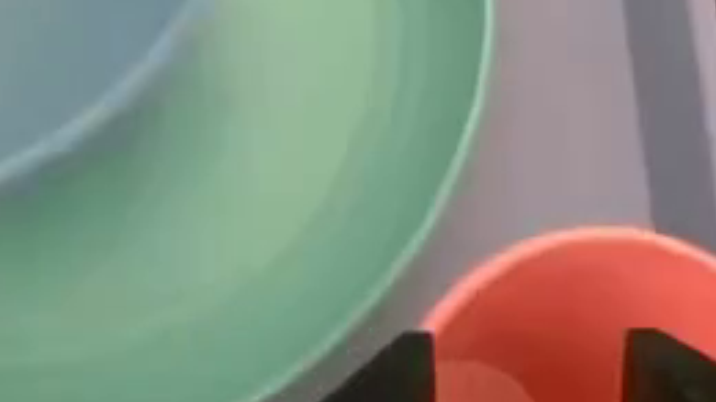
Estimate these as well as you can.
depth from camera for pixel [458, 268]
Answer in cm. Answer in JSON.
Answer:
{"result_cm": 25.5}
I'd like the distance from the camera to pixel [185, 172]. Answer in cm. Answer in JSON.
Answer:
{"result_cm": 24.5}
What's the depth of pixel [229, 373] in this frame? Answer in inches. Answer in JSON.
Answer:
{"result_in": 9.0}
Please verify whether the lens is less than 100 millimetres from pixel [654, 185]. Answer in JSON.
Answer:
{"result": false}
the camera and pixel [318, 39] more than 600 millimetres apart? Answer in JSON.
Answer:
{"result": false}
